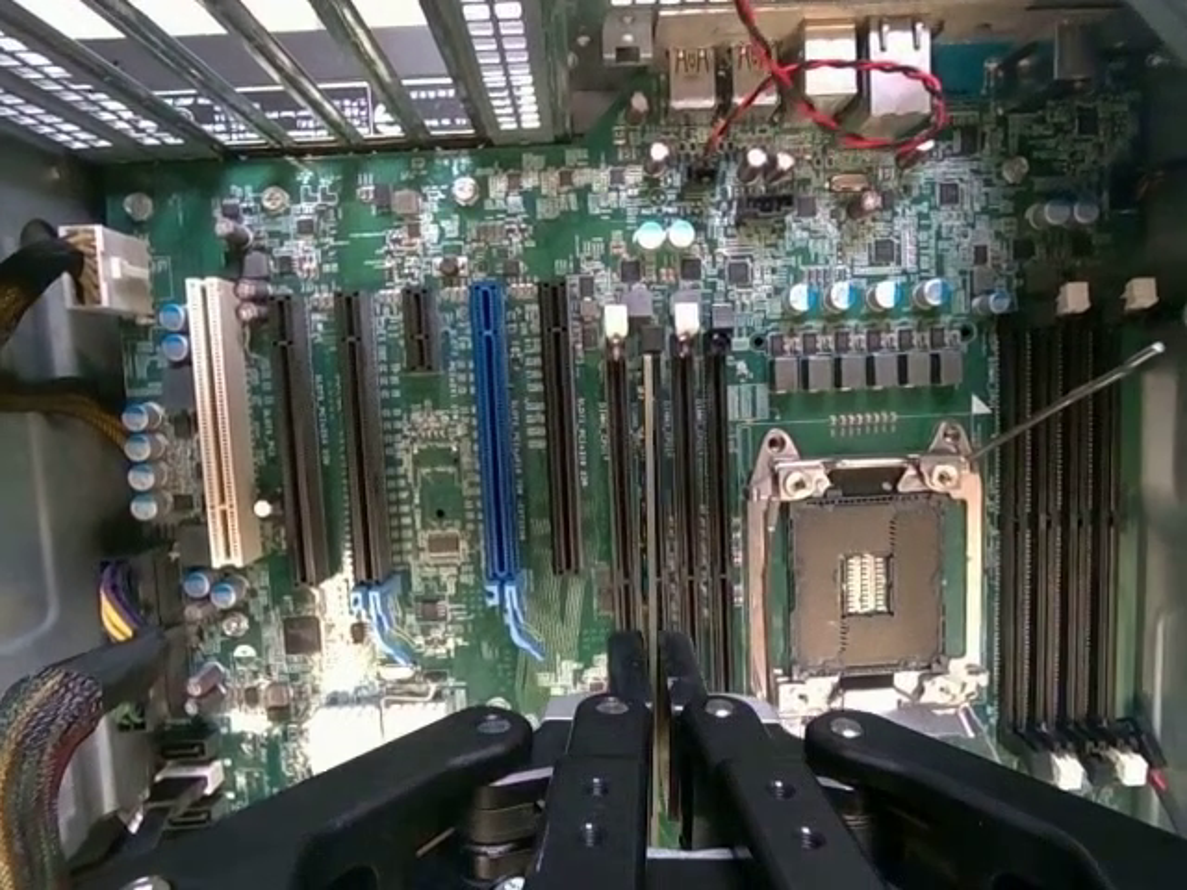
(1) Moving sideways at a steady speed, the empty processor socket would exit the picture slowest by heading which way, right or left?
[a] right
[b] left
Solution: b
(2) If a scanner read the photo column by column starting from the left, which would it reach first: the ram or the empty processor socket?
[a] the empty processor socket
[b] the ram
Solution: b
